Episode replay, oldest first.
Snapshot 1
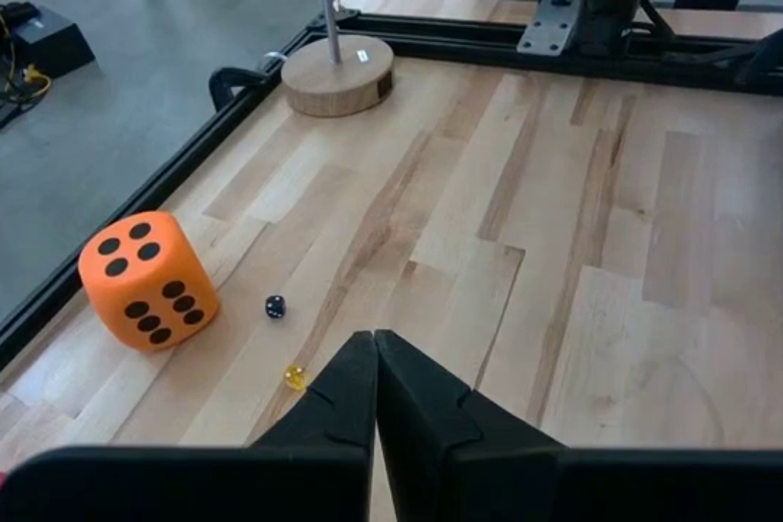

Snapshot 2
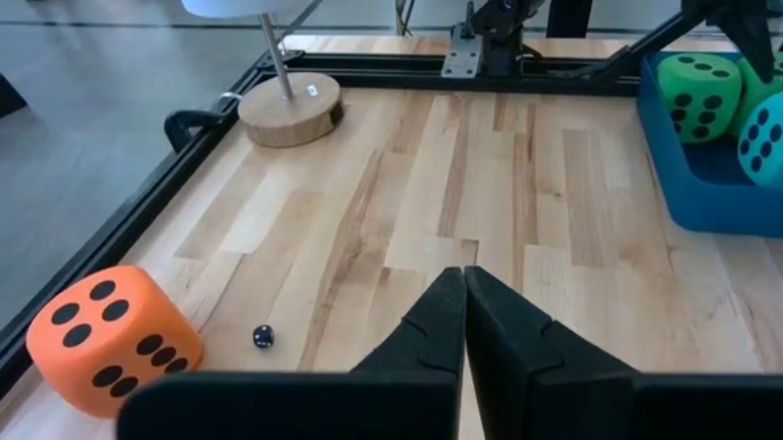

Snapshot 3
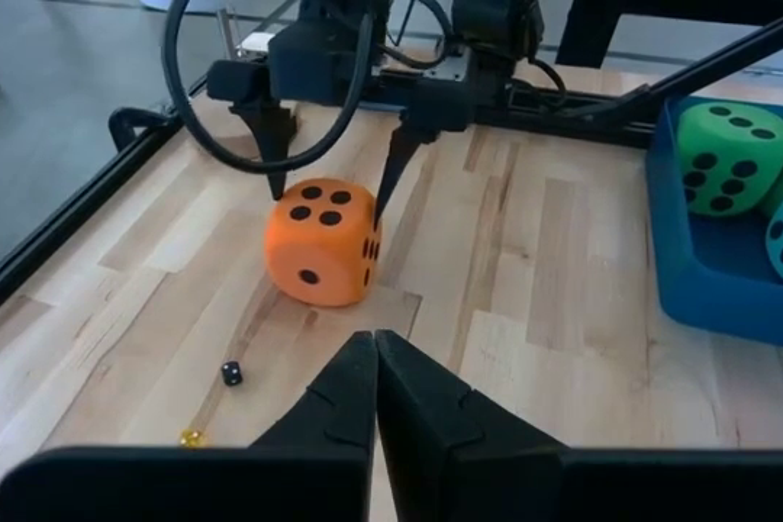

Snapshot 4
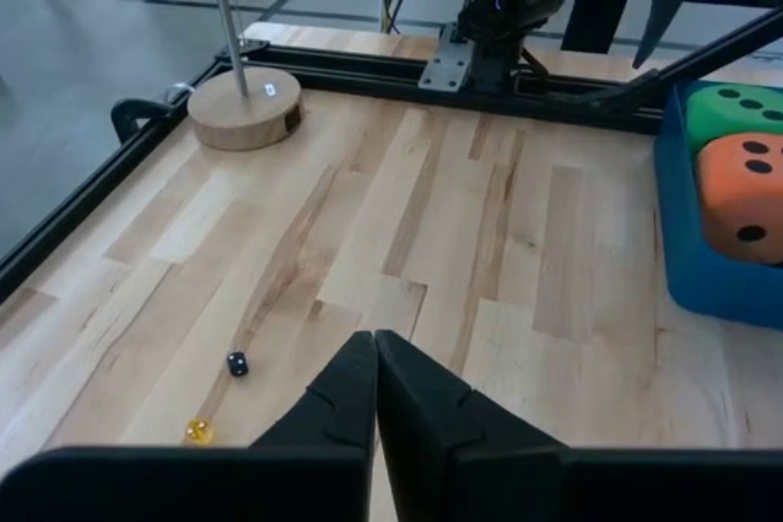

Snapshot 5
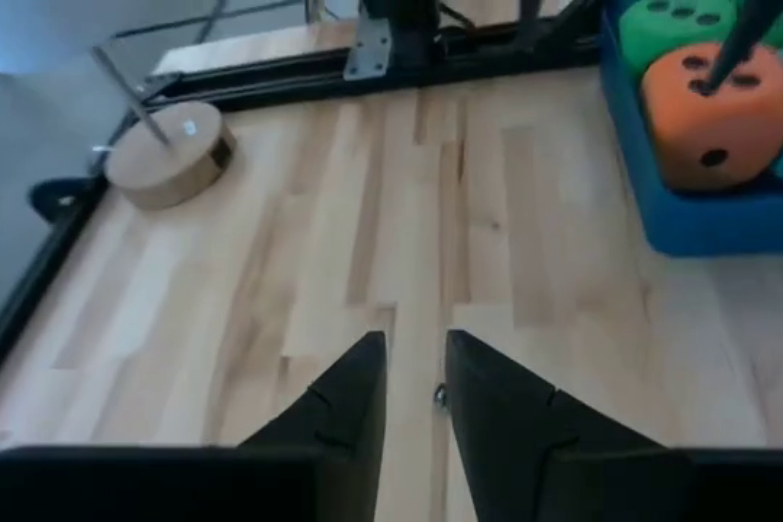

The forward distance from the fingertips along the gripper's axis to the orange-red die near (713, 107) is 23 cm.
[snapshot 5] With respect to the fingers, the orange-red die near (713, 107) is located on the right.
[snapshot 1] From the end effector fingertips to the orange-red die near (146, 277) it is 26 cm.
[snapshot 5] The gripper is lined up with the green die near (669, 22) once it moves 22 cm to the right and 11 cm up.
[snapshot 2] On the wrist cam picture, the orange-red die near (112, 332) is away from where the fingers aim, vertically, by 12 cm down.
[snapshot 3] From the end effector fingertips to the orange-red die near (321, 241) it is 24 cm.
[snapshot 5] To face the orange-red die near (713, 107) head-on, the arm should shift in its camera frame up.
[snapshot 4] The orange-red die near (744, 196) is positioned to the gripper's right.
